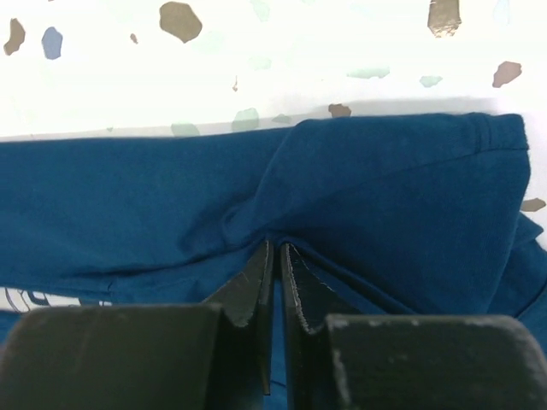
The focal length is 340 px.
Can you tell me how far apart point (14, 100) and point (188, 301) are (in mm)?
145

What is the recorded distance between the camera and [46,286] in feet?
0.653

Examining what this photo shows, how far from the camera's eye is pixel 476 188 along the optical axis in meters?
0.124

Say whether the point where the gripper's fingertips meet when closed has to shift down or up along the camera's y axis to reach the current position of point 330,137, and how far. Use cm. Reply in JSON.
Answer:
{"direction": "up", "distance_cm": 4.7}

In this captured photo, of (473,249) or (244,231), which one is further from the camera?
(244,231)

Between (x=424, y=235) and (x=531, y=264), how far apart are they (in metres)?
0.044

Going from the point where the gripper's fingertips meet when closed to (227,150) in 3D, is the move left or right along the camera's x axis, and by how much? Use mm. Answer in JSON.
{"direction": "left", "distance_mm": 22}

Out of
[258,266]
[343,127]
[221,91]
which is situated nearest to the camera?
[258,266]

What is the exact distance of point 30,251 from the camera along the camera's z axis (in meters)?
0.191

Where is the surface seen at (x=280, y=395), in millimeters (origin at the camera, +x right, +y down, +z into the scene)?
(0, 108, 196)

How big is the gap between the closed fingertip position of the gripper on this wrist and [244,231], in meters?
0.018

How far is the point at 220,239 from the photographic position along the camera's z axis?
0.164 meters

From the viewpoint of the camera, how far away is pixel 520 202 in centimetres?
12.2

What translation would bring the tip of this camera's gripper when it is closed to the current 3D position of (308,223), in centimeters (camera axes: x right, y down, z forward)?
(1.3, -1.2, -0.4)

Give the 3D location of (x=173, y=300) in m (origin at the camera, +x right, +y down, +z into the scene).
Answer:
(-0.057, 0.048, 0.179)

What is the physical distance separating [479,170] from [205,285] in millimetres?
133

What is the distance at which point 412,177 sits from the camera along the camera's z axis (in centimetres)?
12.8

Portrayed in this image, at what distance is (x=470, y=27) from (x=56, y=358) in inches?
6.38

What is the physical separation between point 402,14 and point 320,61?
0.036 m

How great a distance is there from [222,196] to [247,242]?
0.024 meters

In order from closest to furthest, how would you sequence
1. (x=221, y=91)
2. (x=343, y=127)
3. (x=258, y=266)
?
1. (x=258, y=266)
2. (x=343, y=127)
3. (x=221, y=91)

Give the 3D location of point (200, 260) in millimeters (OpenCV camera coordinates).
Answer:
(-41, 26, 173)

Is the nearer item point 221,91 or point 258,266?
point 258,266

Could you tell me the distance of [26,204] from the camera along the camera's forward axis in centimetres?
18.3

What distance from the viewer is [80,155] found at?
0.170 metres

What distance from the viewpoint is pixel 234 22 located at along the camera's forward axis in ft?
0.482

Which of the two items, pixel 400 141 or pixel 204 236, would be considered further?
pixel 204 236
